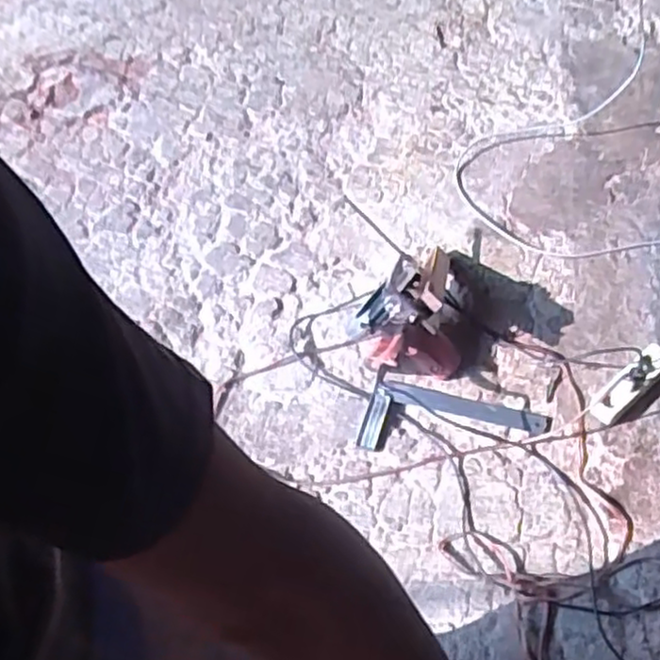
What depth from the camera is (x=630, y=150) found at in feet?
5.786

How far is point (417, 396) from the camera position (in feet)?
4.725

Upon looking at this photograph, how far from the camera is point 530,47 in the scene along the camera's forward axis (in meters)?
1.955

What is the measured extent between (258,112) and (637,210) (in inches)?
37.93

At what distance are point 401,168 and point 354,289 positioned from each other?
358 millimetres

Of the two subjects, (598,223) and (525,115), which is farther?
(525,115)

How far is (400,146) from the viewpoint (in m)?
1.851

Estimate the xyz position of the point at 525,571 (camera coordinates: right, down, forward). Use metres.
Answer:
(0.355, 0.438, 1.225)

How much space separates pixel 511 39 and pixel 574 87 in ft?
0.746

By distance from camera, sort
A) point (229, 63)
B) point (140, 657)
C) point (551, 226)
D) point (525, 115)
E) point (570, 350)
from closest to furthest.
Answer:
point (140, 657) < point (570, 350) < point (551, 226) < point (525, 115) < point (229, 63)

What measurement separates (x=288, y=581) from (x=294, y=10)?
2030 millimetres

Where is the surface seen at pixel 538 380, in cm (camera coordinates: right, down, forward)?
(43.4, 10.5, 143.1)

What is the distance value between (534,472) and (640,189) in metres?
0.802

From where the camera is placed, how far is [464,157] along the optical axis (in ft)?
5.867

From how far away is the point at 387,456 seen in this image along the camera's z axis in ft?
4.586

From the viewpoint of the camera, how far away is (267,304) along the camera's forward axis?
161.5cm

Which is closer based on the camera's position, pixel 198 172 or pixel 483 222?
pixel 483 222

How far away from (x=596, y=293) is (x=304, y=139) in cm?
81.7

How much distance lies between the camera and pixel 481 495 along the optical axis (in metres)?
1.321

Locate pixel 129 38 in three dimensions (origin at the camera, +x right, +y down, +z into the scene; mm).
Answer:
(-485, -726, 2035)

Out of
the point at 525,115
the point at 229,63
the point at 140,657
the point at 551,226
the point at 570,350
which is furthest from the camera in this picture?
the point at 229,63

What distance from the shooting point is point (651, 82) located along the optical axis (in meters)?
1.873

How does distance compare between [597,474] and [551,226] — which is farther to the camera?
[551,226]
